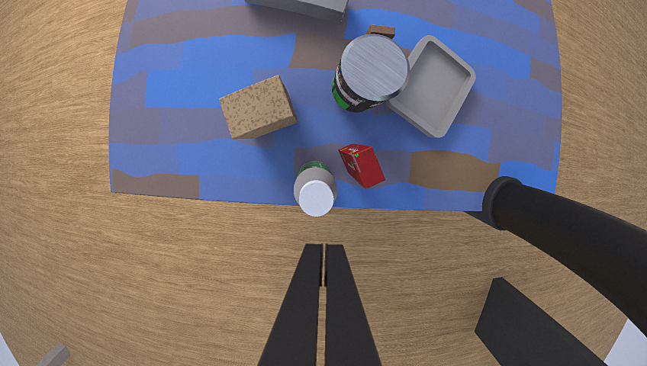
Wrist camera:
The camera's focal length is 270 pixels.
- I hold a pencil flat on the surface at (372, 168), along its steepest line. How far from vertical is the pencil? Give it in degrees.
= 90
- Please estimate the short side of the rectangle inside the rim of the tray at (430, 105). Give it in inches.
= 3
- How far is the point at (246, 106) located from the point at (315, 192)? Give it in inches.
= 4
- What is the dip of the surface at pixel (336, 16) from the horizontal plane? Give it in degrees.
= 90
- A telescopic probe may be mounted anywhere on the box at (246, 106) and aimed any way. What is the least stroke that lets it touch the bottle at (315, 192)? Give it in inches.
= 2
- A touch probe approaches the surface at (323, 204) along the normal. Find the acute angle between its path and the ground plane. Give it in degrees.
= 90
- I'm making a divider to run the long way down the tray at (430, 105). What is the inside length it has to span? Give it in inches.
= 4
